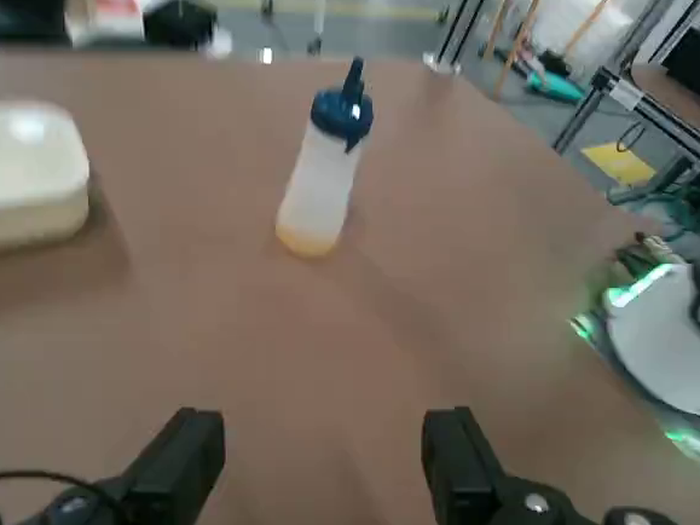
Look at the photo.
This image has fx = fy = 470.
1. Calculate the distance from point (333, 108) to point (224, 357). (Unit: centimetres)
22 cm
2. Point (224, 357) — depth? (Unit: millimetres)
385 mm
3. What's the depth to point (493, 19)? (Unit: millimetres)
3345 mm
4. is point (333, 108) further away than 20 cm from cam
yes
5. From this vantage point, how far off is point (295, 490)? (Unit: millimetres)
333 mm
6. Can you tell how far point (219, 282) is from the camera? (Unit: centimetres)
43 cm
